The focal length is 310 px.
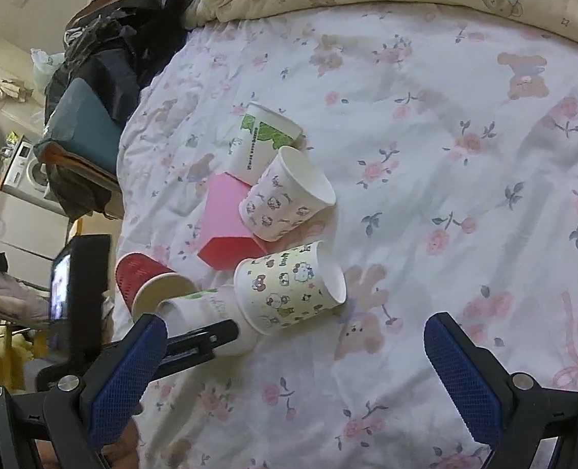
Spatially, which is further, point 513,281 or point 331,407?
point 331,407

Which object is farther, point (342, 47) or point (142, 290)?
point (342, 47)

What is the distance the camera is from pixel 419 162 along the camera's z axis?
25.8cm

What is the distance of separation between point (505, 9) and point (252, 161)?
12.95 inches

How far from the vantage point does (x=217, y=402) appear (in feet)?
0.942

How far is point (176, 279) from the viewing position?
0.323 meters

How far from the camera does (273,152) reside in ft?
1.064

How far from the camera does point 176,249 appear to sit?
16.25 inches

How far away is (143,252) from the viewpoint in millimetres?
432

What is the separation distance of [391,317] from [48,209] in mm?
3000

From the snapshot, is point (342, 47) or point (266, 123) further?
point (342, 47)

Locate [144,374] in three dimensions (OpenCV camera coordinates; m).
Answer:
(-0.048, 0.046, 0.089)

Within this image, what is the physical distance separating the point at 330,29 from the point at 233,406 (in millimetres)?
494

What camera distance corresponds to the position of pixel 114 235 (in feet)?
5.458

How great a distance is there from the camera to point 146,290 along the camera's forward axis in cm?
29.8

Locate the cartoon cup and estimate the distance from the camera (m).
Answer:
[290,288], 0.227 m

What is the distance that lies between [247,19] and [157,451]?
0.775 metres

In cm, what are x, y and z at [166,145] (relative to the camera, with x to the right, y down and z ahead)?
(-23.9, -17.2, 55.9)
